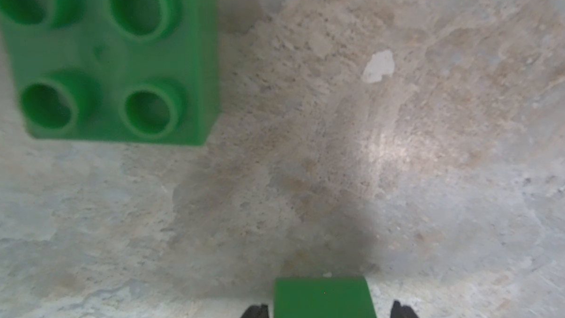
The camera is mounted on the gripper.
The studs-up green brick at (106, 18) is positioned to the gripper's left.
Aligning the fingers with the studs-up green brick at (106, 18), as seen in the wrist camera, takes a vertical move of 8 cm up.
